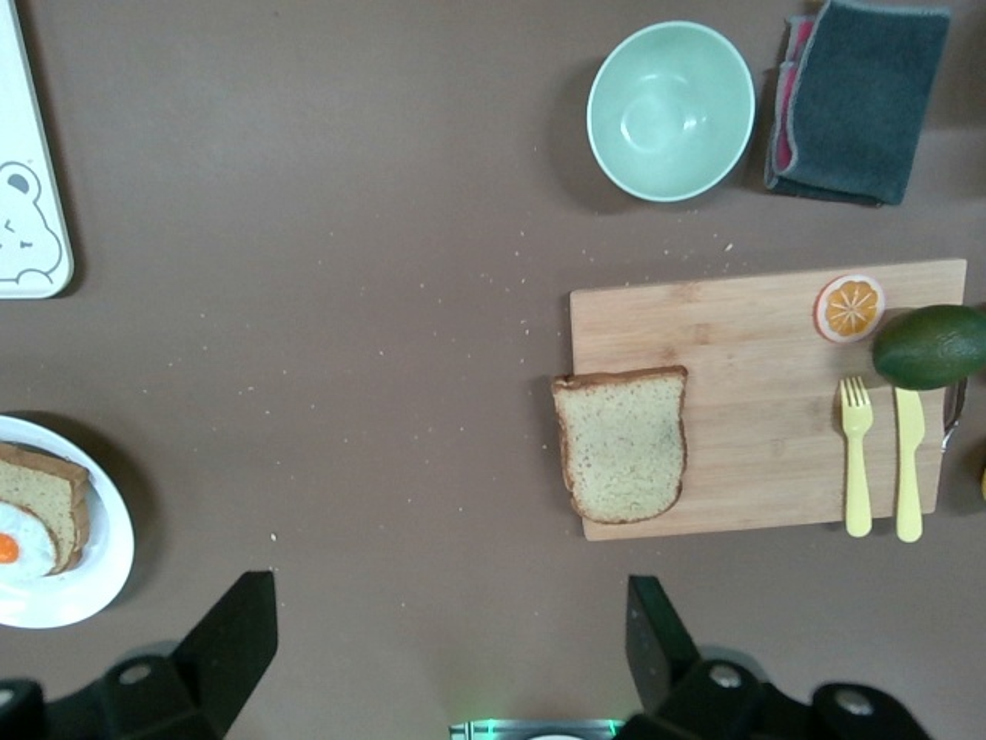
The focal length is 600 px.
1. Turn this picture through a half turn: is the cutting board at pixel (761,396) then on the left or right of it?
left
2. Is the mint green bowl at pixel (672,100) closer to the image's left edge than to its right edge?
no
